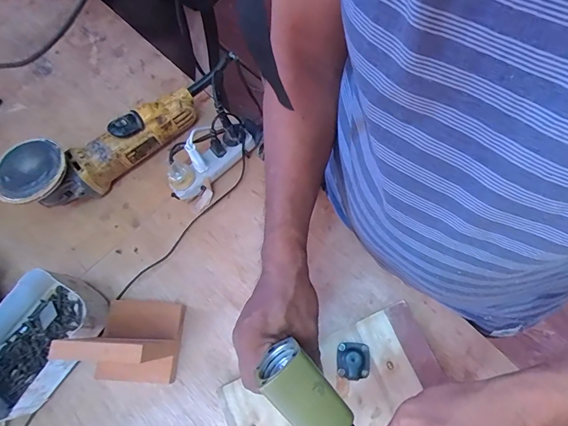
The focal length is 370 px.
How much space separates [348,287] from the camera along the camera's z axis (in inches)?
21.18

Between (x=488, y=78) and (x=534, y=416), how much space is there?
0.21m

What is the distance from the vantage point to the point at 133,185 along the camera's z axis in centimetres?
60.3

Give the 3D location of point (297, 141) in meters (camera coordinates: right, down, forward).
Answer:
(0.015, -0.072, 0.375)

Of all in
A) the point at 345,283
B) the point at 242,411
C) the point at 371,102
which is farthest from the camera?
the point at 345,283

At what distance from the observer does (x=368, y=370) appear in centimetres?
48.9

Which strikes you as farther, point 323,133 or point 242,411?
point 242,411

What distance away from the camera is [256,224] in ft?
1.89

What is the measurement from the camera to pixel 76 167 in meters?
0.56

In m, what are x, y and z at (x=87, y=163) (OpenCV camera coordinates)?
(-0.286, -0.072, 0.557)

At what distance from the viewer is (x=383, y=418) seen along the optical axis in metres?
0.47

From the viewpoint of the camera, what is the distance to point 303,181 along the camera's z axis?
383mm

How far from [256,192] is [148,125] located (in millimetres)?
191

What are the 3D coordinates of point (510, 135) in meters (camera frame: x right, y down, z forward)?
(0.121, -0.042, 0.193)

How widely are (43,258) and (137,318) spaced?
7.25 inches

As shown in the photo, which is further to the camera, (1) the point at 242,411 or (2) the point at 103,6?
(2) the point at 103,6

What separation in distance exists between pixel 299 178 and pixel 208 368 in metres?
0.30

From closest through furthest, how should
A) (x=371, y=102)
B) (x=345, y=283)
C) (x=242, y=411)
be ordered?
1. (x=371, y=102)
2. (x=242, y=411)
3. (x=345, y=283)

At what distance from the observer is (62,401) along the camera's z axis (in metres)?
0.51

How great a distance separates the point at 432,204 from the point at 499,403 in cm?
13.8

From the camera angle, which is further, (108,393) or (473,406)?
(108,393)

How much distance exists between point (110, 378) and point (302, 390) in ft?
1.09

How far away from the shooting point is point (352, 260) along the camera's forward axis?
55.0 cm
